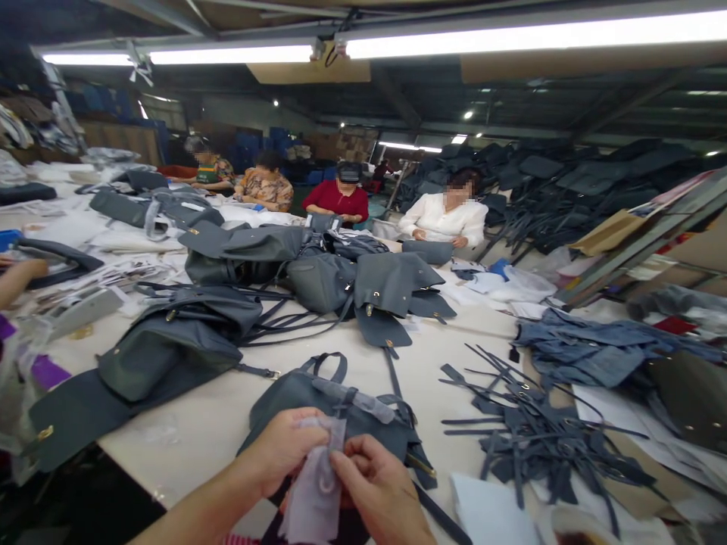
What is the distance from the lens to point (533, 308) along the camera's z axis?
122.6 centimetres

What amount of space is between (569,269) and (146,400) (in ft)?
5.66

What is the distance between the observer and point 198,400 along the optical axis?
471mm

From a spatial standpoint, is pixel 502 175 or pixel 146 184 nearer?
pixel 146 184

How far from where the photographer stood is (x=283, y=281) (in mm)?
896

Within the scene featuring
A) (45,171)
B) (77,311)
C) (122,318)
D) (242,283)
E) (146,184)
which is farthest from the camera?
(45,171)

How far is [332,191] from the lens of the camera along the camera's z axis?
6.091 feet

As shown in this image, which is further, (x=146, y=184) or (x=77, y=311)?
(x=146, y=184)

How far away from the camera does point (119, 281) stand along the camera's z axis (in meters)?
0.68

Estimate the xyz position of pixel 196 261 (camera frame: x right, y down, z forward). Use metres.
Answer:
(-0.595, -0.053, 0.749)

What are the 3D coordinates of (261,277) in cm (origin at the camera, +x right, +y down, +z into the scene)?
(-40.2, 2.6, 87.6)

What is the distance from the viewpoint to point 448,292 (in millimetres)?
1182

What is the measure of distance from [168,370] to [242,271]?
0.47 m

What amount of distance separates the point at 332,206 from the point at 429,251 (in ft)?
3.16

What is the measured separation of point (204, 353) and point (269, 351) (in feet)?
0.65

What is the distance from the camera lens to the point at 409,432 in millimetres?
378

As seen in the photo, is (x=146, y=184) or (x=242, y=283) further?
(x=146, y=184)

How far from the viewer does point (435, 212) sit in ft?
5.75

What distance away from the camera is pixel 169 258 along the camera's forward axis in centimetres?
87.4

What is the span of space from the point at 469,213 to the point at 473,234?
186 millimetres

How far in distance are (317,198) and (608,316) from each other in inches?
75.49

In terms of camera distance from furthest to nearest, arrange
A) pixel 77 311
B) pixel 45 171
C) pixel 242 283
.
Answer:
1. pixel 45 171
2. pixel 242 283
3. pixel 77 311

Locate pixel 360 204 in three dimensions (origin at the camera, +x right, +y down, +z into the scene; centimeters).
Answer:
(-3.7, -73.4, 196.3)
